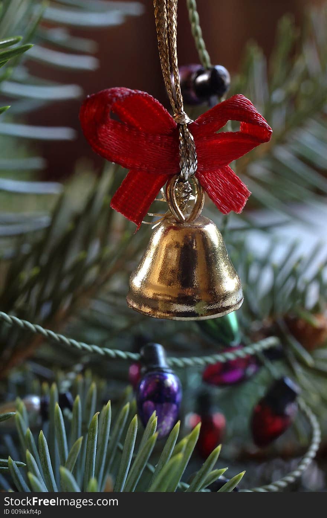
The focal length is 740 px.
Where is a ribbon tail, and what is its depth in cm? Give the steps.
Location: (138, 194)
Opposite edges: (121, 213), (155, 173)
Size in pixels = sqrt((155 - 121)**2 + (213 - 173)**2) = 52 px
Physical size ~ 1.2 cm
Distance from the camera = focal length * physical size / size in pixels = 740 * 1.2 / 52 = 17.1 cm
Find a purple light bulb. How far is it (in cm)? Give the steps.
Location: (158, 390)
Opposite edges: (152, 343), (163, 436)
Size in pixels = sqrt((163 - 152)**2 + (436 - 343)**2) = 94 px
Physical size ~ 2.1 cm
Distance from the camera = focal length * physical size / size in pixels = 740 * 2.1 / 94 = 16.5 cm
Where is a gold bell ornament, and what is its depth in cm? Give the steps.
Location: (184, 267)
Opposite edges: (184, 319), (193, 178)
Size in pixels = sqrt((193 - 184)**2 + (319 - 178)**2) = 141 px
Physical size ~ 3.1 cm
Distance from the camera = focal length * physical size / size in pixels = 740 * 3.1 / 141 = 16.3 cm
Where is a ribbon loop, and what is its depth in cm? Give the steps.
Location: (163, 150)
Opposite edges: (84, 133), (267, 141)
Size in pixels = sqrt((267 - 84)**2 + (141 - 133)**2) = 183 px
Physical size ~ 3.9 cm
Distance from the camera = focal length * physical size / size in pixels = 740 * 3.9 / 183 = 15.8 cm
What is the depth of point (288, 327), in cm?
21.2
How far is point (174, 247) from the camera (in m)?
0.16
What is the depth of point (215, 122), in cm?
15.9
